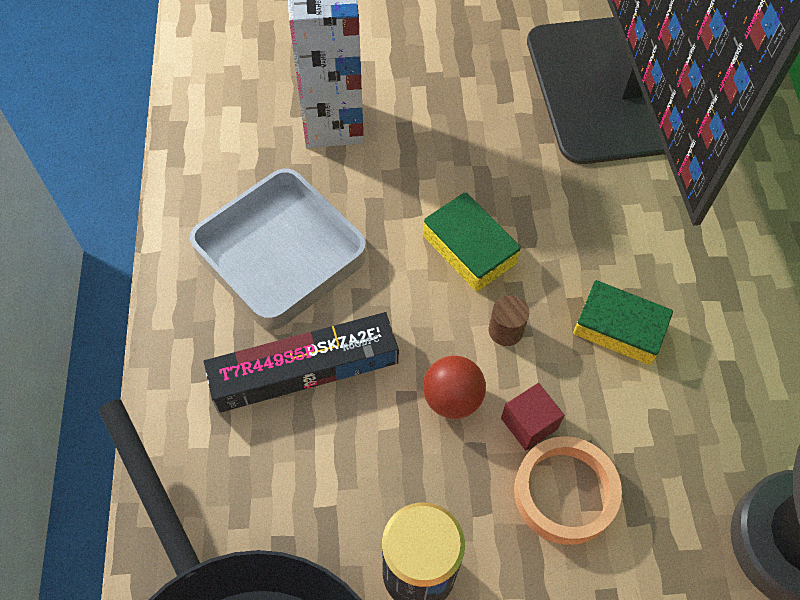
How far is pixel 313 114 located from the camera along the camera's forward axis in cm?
97.2

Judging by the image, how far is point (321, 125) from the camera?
3.247 feet

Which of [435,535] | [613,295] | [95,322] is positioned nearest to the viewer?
[435,535]

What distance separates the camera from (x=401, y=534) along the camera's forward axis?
68.7 cm

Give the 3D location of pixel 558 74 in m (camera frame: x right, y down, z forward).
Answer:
(0.195, -0.278, 1.069)

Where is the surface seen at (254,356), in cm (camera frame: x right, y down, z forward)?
(-14.3, 5.6, 85.5)

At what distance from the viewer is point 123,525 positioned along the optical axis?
2.656 feet

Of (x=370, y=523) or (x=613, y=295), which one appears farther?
(x=613, y=295)

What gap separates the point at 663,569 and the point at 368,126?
58.7 centimetres

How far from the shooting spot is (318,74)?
3.010ft

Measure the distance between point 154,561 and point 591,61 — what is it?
764mm

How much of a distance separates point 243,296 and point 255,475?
18.5cm

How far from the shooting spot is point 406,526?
0.690 meters

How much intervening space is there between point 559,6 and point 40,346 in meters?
1.022

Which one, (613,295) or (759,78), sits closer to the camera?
(759,78)

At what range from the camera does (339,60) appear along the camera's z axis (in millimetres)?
903

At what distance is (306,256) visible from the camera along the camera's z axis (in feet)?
3.111
